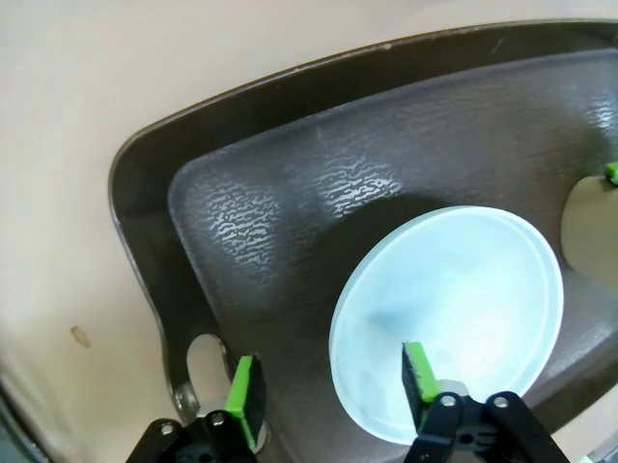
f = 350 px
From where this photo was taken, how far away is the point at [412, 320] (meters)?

0.149 m

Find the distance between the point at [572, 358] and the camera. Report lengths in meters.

0.205 m

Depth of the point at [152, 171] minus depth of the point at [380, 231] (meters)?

-0.026 m

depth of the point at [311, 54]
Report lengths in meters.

0.157 m

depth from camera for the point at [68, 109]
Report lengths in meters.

0.152 m

